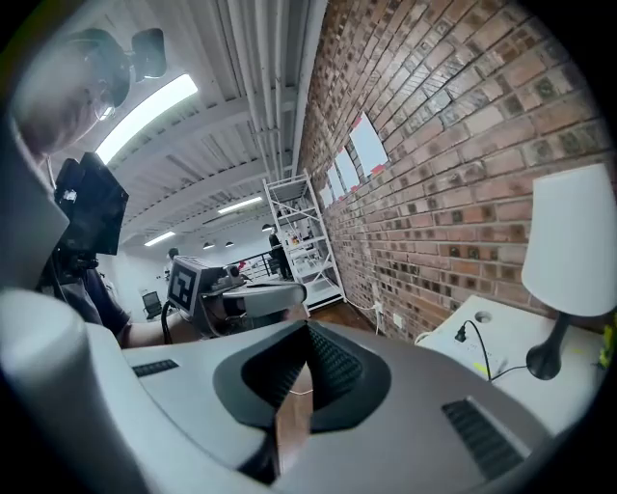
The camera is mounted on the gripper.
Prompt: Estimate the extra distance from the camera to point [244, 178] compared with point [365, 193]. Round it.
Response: About 1.88 m

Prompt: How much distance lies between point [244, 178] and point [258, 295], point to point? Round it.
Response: About 3.19 m

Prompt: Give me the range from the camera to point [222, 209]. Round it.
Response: About 3.46 m

